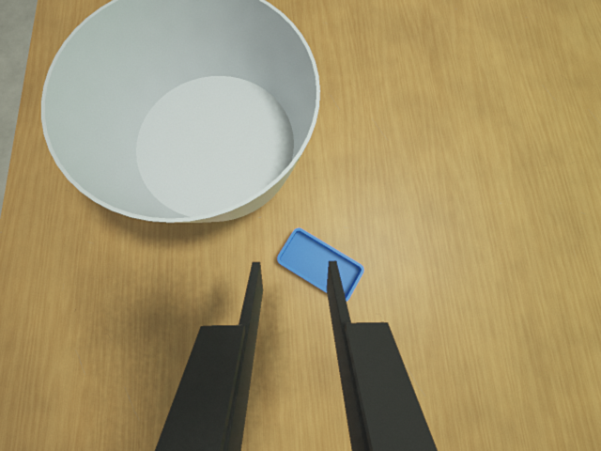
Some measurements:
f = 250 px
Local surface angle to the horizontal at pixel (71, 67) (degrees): 80
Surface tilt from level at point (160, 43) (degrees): 77
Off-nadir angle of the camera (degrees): 11
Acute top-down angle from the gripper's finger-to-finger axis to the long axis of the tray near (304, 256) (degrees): 32
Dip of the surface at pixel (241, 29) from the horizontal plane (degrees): 78
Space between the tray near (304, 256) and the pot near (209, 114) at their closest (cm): 3
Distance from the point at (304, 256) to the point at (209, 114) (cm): 15
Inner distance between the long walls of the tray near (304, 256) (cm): 3
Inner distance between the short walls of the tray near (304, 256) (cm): 6
